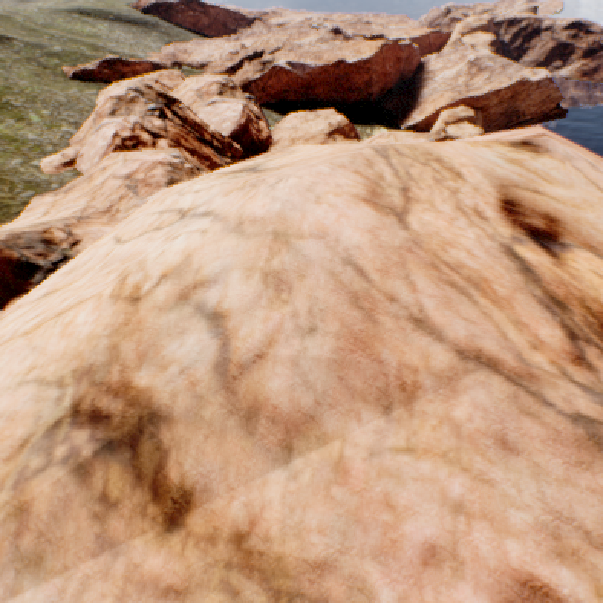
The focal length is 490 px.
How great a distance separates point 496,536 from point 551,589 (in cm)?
34

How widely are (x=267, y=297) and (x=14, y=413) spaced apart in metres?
2.35

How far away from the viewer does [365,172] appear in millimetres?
5424

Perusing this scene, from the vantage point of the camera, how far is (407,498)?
3105 millimetres

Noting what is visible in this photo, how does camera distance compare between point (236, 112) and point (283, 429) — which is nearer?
point (283, 429)

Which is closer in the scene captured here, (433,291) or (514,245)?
(433,291)

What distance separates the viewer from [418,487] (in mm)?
3146

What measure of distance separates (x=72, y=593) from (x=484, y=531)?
8.15 feet

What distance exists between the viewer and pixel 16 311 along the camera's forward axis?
6352 millimetres

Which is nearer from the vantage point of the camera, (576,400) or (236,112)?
(576,400)

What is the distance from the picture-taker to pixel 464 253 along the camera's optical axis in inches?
189

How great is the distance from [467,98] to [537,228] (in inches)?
3026

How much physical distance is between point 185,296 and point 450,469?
249cm

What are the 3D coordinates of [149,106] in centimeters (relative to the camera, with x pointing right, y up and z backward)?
(-1361, 1735, -4217)

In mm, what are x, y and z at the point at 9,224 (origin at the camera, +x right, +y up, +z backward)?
(-19038, 5057, -30094)

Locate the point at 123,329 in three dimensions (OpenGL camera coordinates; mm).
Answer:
(-1601, -250, -4230)

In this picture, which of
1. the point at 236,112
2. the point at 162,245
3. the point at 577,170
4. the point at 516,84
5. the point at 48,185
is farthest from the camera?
the point at 516,84

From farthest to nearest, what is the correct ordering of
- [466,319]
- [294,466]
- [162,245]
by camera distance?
[162,245] > [466,319] > [294,466]

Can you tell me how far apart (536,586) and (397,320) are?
1.88m

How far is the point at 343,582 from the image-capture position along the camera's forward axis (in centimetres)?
280

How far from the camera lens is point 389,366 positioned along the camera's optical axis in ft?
12.2

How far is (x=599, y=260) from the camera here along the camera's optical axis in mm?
5458

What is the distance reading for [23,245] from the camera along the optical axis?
80.8 ft
